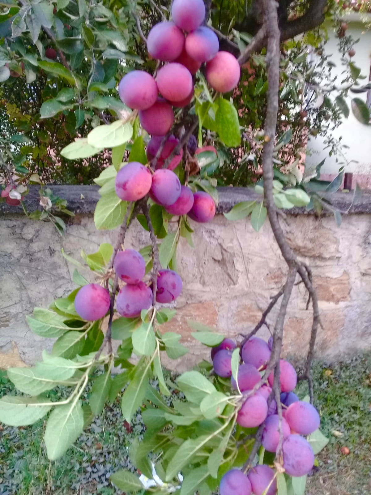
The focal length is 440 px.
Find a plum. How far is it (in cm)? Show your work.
Position in the image: (223, 72)
Opposite edges: (222, 92), (223, 51)
Size in the image = √((223 - 222)² + (92 - 51)²) = 41 px
Real size ≈ 3.8 cm
Distance from the camera = focal length × real size / size in the image = 440 × 3.8 / 41 = 40.8 cm
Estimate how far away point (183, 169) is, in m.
0.52
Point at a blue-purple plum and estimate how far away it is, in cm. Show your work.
Position in the image: (297, 456)
Opposite edges: (294, 434), (300, 475)
Size in the image = √((300 - 294)² + (475 - 434)²) = 41 px
Real size ≈ 4.1 cm
Distance from the camera = focal length × real size / size in the image = 440 × 4.1 / 41 = 44.0 cm
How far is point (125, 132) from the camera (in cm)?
42.0
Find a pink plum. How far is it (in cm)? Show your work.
Position in the image: (138, 90)
Opposite edges: (123, 76), (153, 104)
Size in the image = √((153 - 123)² + (104 - 76)²) = 41 px
Real size ≈ 3.8 cm
Distance from the camera = focal length × real size / size in the image = 440 × 3.8 / 41 = 40.8 cm
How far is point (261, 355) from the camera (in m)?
0.54
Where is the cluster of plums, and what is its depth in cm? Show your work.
Position in the image: (130, 291)
Opposite edges: (74, 305), (177, 274)
Size in the image = √((177 - 74)² + (305 - 274)²) = 108 px
Real size ≈ 11.5 cm
Distance from the camera = focal length × real size / size in the image = 440 × 11.5 / 108 = 46.9 cm
